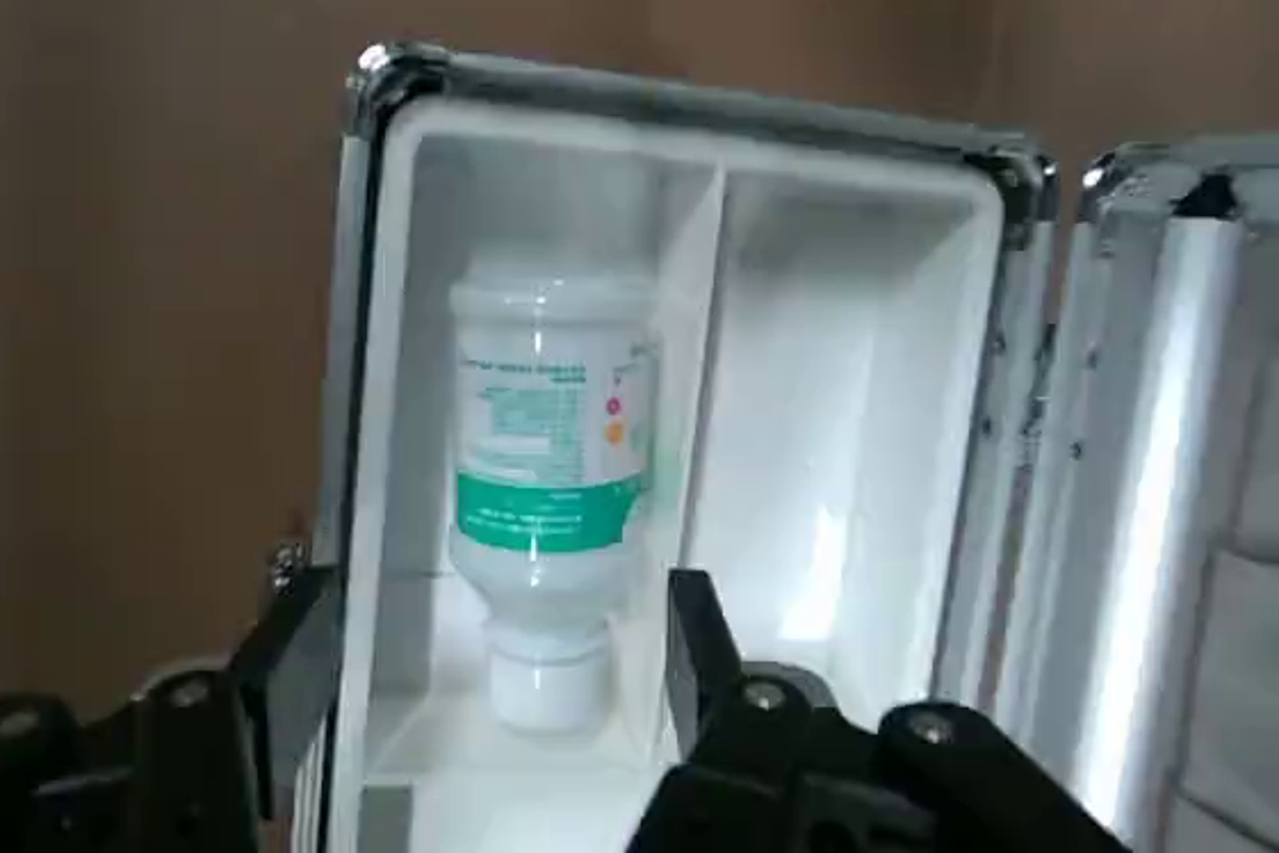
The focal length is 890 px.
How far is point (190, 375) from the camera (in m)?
0.28
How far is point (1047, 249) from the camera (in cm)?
20.2
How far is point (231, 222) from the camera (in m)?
0.28
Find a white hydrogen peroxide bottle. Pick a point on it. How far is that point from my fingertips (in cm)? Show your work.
Where the fingertips would meet: pixel (506, 605), depth ≈ 15.6 cm
White hydrogen peroxide bottle: pixel (552, 299), depth ≈ 18.0 cm
Ahead = object depth - fingertip depth = 18.0 - 15.6 = 2.4 cm
Right of the fingertips ≈ 0.8 cm
Down from the fingertips ≈ -5.4 cm
Total distance = sqrt(ahead^2 + right^2 + down^2) = sqrt(2.4^2 + 0.8^2 + (-5.4)^2) = 6.0 cm
